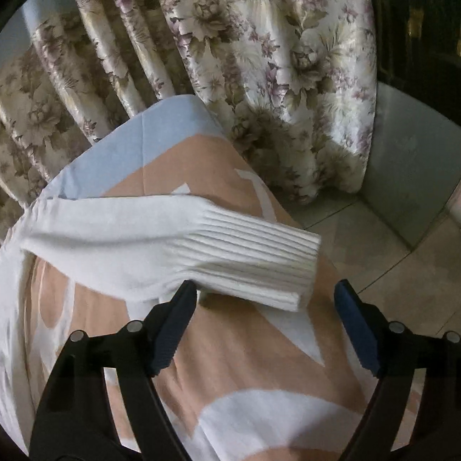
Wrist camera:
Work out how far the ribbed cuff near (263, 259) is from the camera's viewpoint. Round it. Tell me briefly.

From the lens, the ribbed cuff near (263, 259) is about 12 centimetres away.

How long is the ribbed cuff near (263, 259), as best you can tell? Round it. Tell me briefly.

End to end, the ribbed cuff near (263, 259) spans about 8 centimetres.

